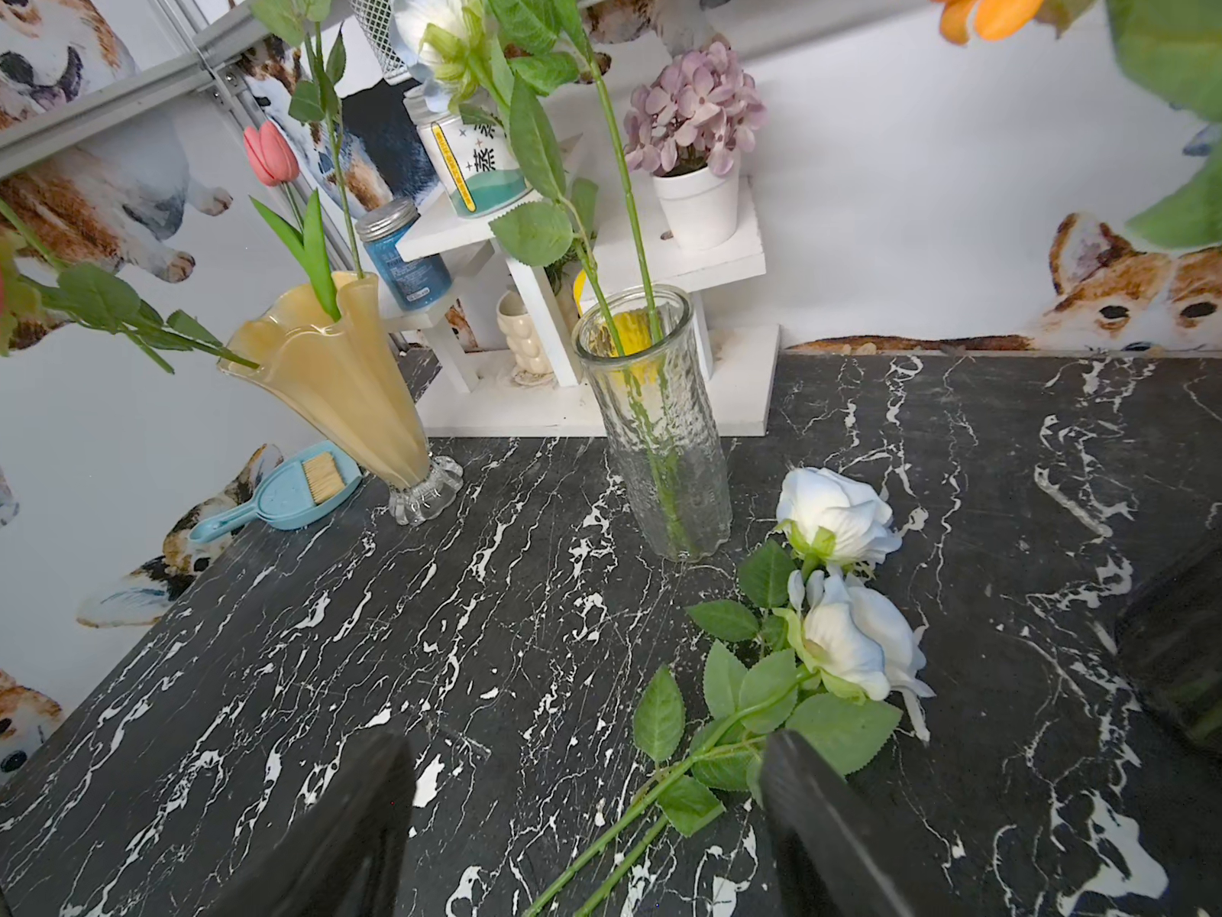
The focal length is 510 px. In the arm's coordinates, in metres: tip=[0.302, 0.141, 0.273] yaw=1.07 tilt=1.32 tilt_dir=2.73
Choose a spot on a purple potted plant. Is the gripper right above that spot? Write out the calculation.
Purple potted plant: at (694, 116)
Going straight down, the gripper lands: below the image
Gap right in the image ≈ 0.075 m
Gap up in the image ≈ 0.369 m
Image right, in the arm's axes = (cos(yaw), sin(yaw)) = (cos(1.07), sin(1.07)) = (0.480, 0.877)
Image up, in the arm's axes = (-sin(yaw), cos(yaw)) = (-0.877, 0.480)
Move = gap right * image right + gap up * image up = 0.075 * (0.480, 0.877) + 0.369 * (-0.877, 0.480) = (-0.288, 0.243) m
Goal = tip + move = (0.302, 0.141) + (-0.288, 0.243) = (0.014, 0.384) m
Distance to move = sqrt((-0.288)^2 + 0.243^2) = 0.377 m
Lined up (within 0.02 m)? 0.377 >= 0.02, so no
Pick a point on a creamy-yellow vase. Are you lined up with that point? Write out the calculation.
Creamy-yellow vase: at (328, 364)
Going straight down, the gripper lands: below the image
Gap right in the image ≈ -0.253 m
Gap up in the image ≈ 0.336 m
Image right, in the arm's axes = (cos(yaw), sin(yaw)) = (cos(1.07), sin(1.07)) = (0.480, 0.877)
Image up, in the arm's axes = (-sin(yaw), cos(yaw)) = (-0.877, 0.480)
Move = gap right * image right + gap up * image up = -0.253 * (0.480, 0.877) + 0.336 * (-0.877, 0.480) = (-0.416, -0.061) m
Goal = tip + move = (0.302, 0.141) + (-0.416, -0.061) = (-0.114, 0.080) m
Distance to move = sqrt((-0.416)^2 + (-0.061)^2) = 0.420 m
Lined up (within 0.02 m)? 0.420 >= 0.02, so no
